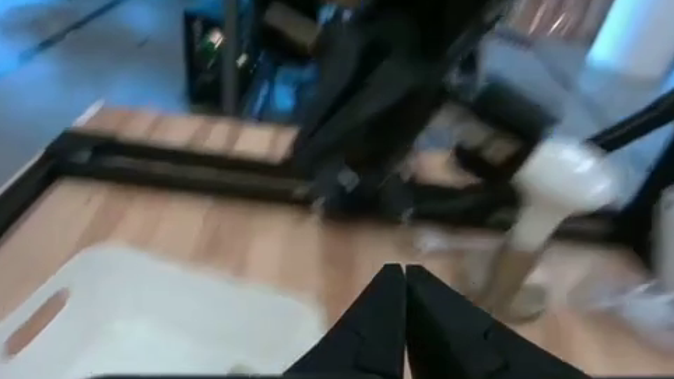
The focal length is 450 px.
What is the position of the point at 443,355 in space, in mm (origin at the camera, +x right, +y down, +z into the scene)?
(17, 26, 70)

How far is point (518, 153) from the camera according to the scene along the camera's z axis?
0.798ft

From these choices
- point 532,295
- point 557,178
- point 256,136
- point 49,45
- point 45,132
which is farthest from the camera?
point 49,45

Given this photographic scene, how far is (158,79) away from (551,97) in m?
2.671

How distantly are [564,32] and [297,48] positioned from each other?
16.692ft

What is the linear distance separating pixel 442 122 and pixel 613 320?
0.379 metres

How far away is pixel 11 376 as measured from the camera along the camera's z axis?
30.1cm

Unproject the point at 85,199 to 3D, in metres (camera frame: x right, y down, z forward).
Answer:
(-0.283, 0.012, 0.526)

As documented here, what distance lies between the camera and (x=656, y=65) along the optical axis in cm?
394.8

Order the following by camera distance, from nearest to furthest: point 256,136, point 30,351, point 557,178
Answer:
point 30,351 < point 557,178 < point 256,136

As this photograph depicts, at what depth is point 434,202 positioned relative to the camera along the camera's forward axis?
0.574 metres

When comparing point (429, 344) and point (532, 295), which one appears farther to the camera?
point (532, 295)

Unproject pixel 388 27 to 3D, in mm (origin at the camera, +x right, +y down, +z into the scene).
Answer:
(28, -89, 251)

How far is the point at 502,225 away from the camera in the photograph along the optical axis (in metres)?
0.572

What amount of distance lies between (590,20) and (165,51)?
3.907m

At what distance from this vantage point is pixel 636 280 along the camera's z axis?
530 mm

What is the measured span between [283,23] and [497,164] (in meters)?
0.154

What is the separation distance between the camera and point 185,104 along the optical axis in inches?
97.81

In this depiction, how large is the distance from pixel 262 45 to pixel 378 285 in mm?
246

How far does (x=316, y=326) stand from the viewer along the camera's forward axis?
1.077 ft

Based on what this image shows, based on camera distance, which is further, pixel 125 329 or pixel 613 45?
pixel 613 45

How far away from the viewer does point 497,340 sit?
0.066 metres

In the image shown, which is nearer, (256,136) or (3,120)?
(256,136)
